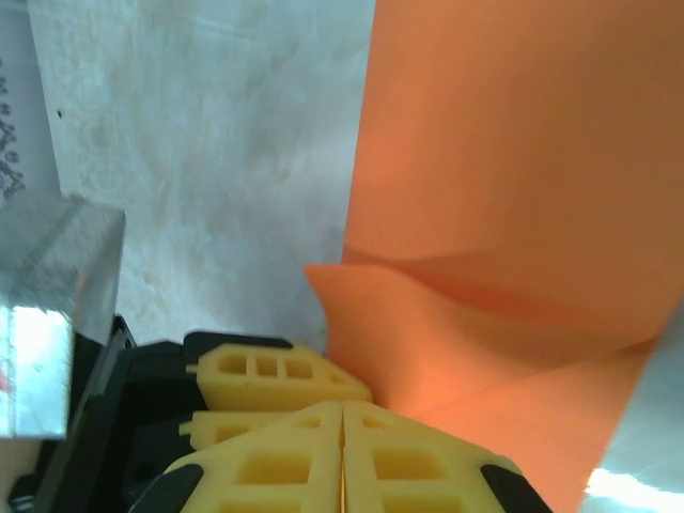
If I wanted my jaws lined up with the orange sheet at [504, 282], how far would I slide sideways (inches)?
Right: 1.7 in.

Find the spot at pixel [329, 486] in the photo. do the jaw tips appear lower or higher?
Higher.

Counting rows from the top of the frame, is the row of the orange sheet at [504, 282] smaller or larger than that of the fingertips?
Smaller.

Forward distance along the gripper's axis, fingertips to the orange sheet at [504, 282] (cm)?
2.9 cm.

